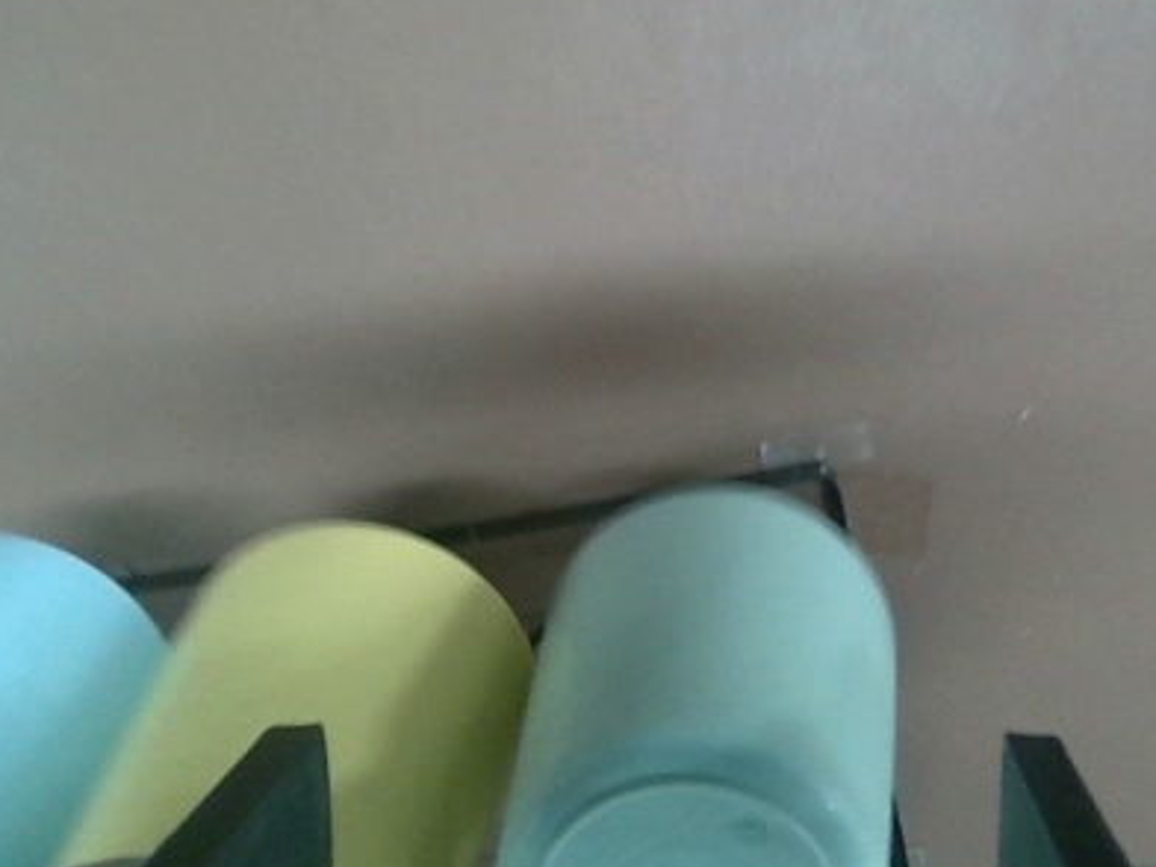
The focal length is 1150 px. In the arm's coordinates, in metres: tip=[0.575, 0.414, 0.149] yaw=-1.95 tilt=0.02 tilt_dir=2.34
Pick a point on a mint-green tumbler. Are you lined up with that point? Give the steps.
Mint-green tumbler: at (694, 838)
Where the gripper would land: (681, 713)
Offset right in the picture ≈ 0.002 m
Offset up in the picture ≈ -0.016 m
Picture right, in the arm's axes = (cos(yaw), sin(yaw)) = (cos(-1.95), sin(-1.95)) = (-0.370, -0.929)
Picture up, in the arm's axes = (-sin(yaw), cos(yaw)) = (0.929, -0.370)
Move = offset right * picture right + offset up * picture up = 0.002 * (-0.370, -0.929) + (-0.016) * (0.929, -0.370) = (-0.016, 0.004) m
Target = tip + move = (0.575, 0.414) + (-0.016, 0.004) = (0.559, 0.418) m
Distance to move = sqrt((-0.016)^2 + 0.004^2) = 0.016 m
Lined up (within 0.02 m)? 0.016 < 0.02, so yes
